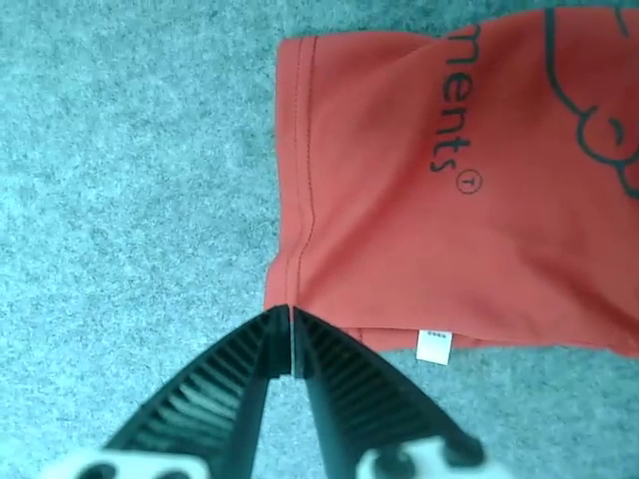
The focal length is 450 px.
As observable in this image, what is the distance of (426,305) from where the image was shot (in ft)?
0.661

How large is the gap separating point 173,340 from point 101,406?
2.75 inches

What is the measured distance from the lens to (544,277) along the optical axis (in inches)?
7.45

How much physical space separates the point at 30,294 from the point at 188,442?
9.43 inches

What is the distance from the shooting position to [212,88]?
0.733 ft

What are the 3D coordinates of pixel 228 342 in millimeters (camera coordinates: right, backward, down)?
(-22, -112, 25)

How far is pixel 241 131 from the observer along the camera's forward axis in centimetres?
22.5

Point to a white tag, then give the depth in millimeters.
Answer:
[433, 347], 217 millimeters

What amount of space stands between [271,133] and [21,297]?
185mm

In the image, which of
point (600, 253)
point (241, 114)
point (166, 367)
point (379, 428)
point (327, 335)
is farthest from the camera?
point (166, 367)

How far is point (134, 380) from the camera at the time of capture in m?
0.271

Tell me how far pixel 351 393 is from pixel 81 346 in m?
0.232

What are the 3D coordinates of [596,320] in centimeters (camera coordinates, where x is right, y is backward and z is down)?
(11.8, -19.2, 3.4)

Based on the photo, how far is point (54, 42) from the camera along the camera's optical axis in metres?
0.233

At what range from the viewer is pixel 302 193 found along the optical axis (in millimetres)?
209

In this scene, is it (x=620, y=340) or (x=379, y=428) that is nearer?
(x=379, y=428)

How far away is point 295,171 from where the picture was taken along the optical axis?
21.1 centimetres

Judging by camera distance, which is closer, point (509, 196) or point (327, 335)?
point (327, 335)
